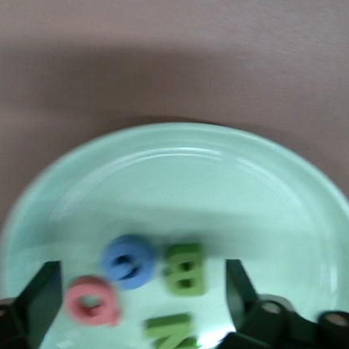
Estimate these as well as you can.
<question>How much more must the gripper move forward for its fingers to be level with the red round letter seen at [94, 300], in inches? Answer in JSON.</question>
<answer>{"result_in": 1.2}</answer>
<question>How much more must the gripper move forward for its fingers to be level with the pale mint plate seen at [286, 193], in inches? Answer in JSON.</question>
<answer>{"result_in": 0.3}</answer>
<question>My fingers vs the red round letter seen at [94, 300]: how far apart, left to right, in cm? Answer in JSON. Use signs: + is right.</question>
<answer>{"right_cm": -3.3}</answer>
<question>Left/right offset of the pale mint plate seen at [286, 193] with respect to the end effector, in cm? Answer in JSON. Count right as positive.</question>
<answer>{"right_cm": 7.5}</answer>
